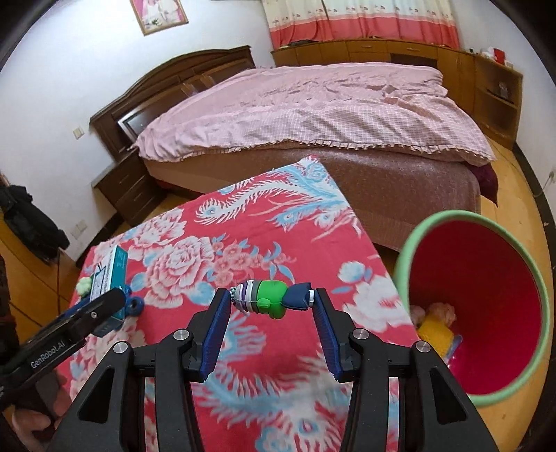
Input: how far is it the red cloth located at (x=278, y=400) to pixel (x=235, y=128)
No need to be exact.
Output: 86 centimetres.
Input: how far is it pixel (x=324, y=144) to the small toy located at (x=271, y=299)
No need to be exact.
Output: 54 centimetres.
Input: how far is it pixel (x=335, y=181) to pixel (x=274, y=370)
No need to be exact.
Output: 53 centimetres.
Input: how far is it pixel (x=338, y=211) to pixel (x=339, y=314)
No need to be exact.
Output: 17 centimetres.
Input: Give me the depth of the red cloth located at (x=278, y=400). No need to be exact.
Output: 13 centimetres.
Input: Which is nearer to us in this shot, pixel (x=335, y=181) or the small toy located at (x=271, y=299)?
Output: The small toy located at (x=271, y=299).
